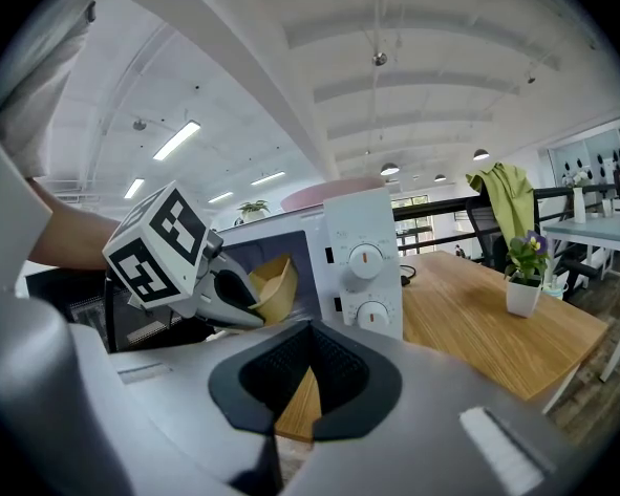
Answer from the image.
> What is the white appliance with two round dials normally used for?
Heating food.
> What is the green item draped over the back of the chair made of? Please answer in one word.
Fabric
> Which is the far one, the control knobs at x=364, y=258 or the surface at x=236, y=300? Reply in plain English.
The farther one is the surface at x=236, y=300.
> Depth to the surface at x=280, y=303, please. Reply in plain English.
Its depth is about 21.4 centimeters.
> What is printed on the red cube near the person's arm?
The cube is white, with black square markers.
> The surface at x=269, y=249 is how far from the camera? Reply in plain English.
About 54.6 centimeters from the camera.
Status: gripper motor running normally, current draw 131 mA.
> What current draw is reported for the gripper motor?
The reported current draw is 131 mA.
